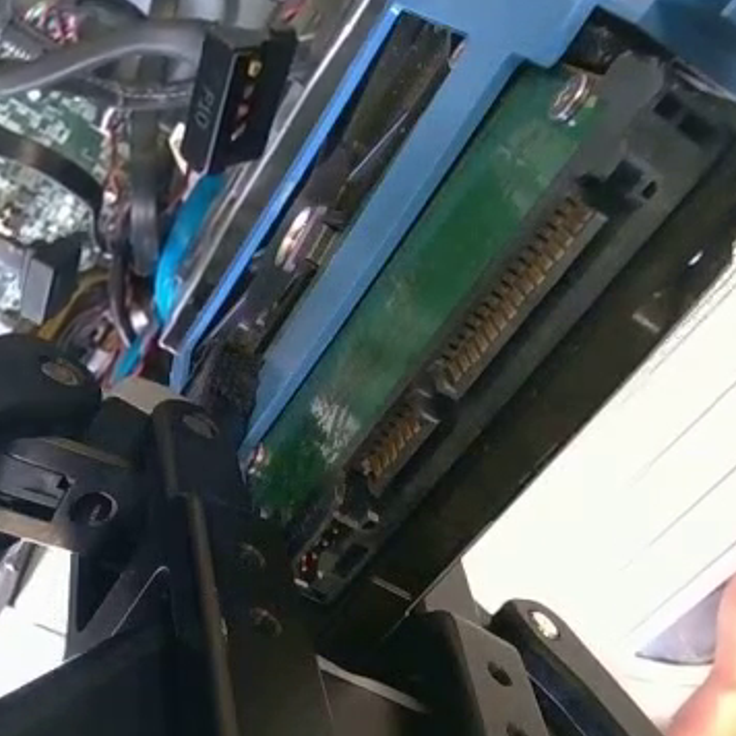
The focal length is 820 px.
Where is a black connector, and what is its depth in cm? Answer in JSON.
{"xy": [240, 81], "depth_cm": 13.3}
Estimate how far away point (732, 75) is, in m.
0.078
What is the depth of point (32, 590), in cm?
25.9
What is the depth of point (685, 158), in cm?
7.9
